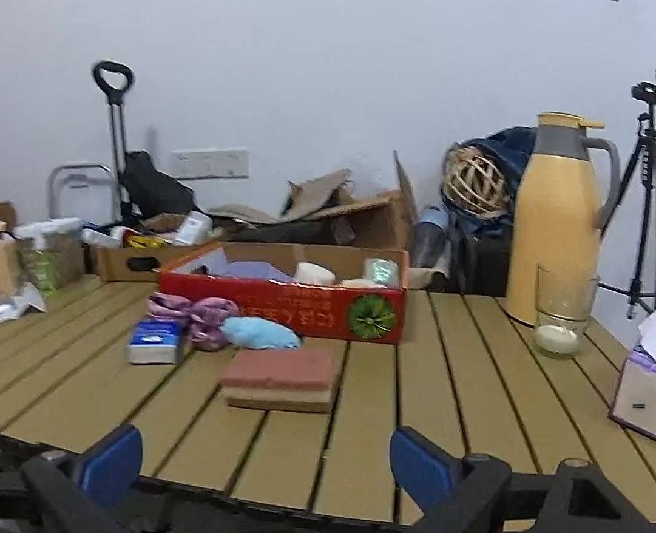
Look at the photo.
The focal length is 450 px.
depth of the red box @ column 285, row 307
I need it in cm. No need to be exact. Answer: ~55 cm
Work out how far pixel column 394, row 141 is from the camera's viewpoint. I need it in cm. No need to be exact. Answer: ~126 cm
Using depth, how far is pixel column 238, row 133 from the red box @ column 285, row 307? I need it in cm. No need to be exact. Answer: ~91 cm
